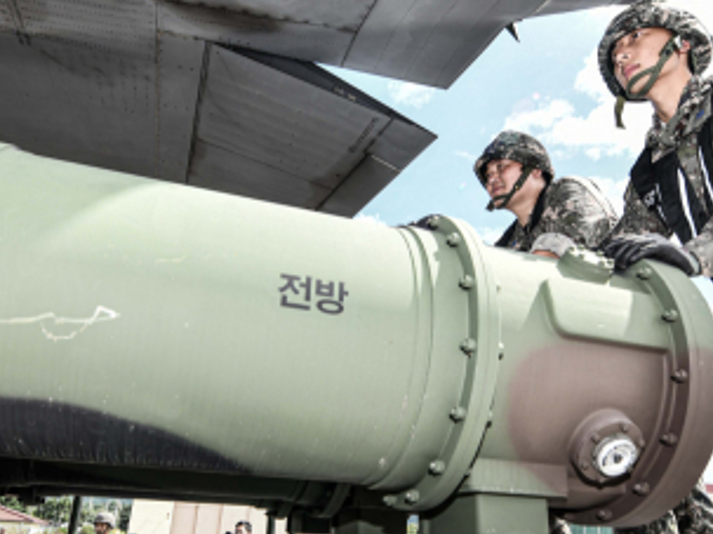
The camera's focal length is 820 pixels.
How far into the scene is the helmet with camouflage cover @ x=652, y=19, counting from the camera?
1.97 metres
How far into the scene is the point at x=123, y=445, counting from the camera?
1.31 metres
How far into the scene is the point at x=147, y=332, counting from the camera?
1.27 metres
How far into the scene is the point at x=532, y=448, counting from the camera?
1.46 metres
